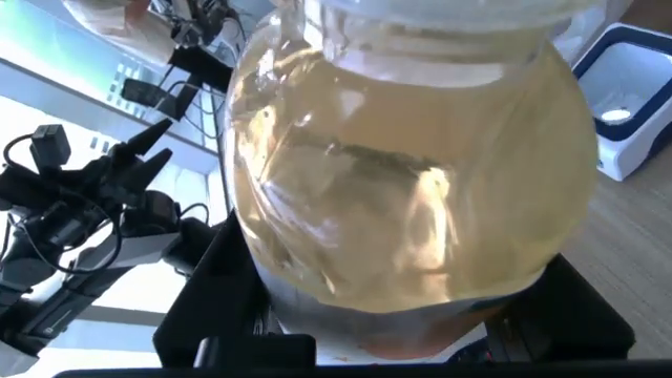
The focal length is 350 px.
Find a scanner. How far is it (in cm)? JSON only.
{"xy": [625, 100], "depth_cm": 30.8}
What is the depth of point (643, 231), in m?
0.313
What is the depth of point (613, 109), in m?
0.313
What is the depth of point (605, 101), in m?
0.321
